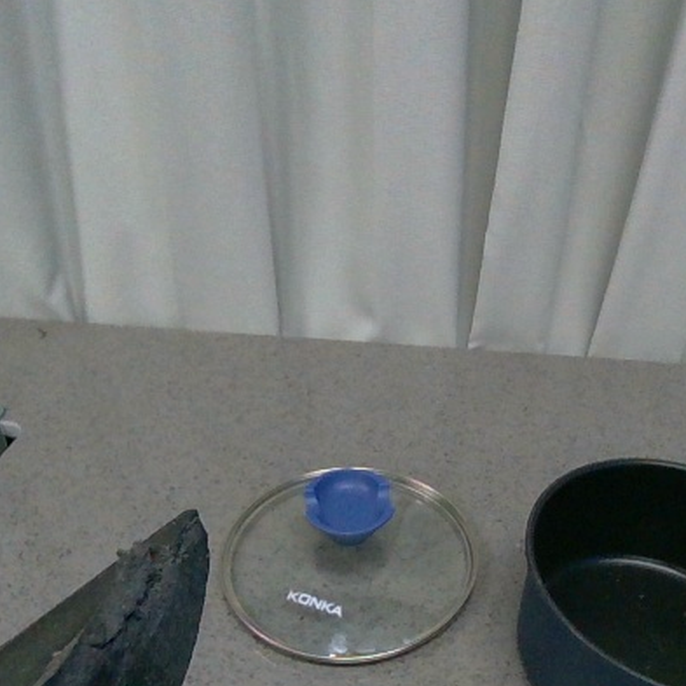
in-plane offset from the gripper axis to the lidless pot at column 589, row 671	0.067 meters right; 0.209 meters down
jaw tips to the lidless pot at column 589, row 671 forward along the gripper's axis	0.148 meters
